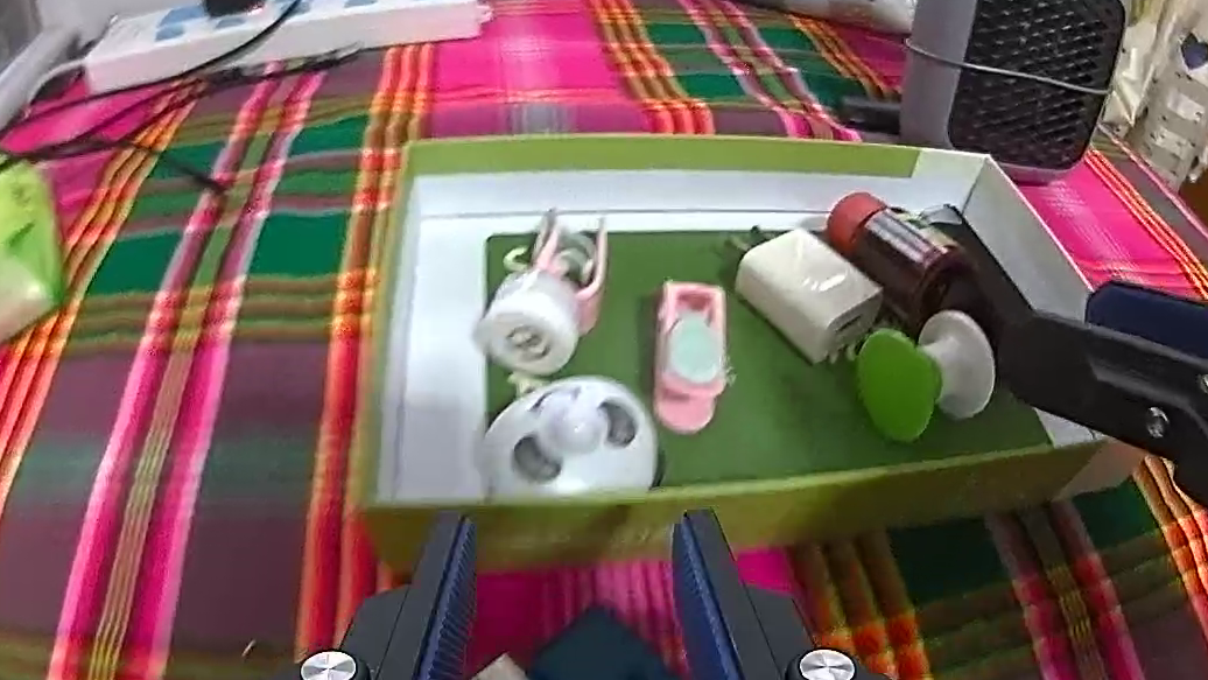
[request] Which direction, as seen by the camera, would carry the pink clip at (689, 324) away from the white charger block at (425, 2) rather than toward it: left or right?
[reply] right
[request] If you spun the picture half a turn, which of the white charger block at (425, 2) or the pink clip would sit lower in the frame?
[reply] the white charger block
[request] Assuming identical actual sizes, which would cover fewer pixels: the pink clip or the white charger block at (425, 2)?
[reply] the white charger block
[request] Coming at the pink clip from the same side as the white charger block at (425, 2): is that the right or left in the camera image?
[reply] left
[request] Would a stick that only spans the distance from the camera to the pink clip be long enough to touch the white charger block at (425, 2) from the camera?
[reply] no
